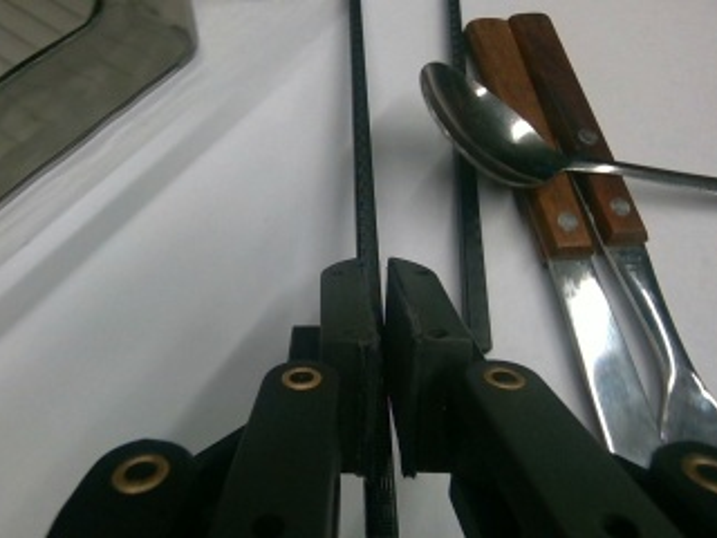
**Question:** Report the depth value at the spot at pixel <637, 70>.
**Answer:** 19.3 cm

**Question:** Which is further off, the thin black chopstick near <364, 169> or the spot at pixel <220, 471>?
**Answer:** The thin black chopstick near <364, 169>

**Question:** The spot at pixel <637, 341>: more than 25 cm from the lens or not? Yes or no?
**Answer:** No

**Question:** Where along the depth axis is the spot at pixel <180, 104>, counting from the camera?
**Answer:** 15.9 cm

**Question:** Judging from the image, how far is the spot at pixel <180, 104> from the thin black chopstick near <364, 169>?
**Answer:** 6.6 cm

